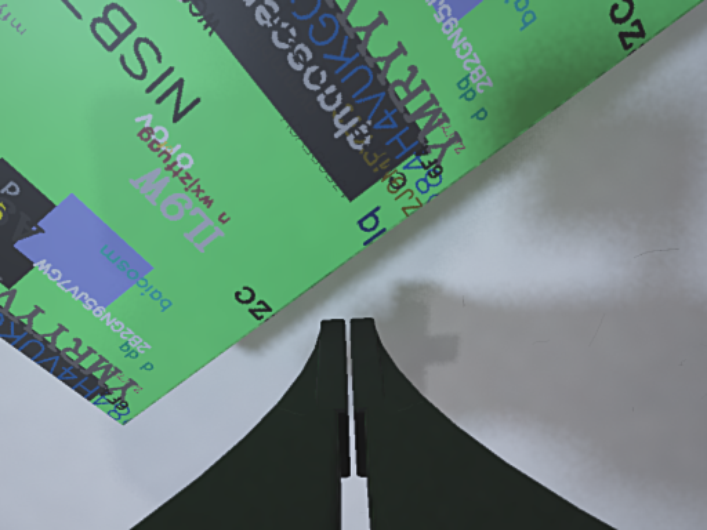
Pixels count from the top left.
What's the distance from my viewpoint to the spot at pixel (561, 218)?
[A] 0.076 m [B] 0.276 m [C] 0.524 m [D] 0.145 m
[D] 0.145 m
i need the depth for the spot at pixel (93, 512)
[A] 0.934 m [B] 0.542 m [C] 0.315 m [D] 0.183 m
[D] 0.183 m
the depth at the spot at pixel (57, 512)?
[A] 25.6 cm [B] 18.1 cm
[B] 18.1 cm
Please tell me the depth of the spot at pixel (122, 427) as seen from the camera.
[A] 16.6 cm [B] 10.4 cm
[A] 16.6 cm
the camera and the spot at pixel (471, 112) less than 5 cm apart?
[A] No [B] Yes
[A] No
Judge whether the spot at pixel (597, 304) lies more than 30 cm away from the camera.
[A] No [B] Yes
[A] No
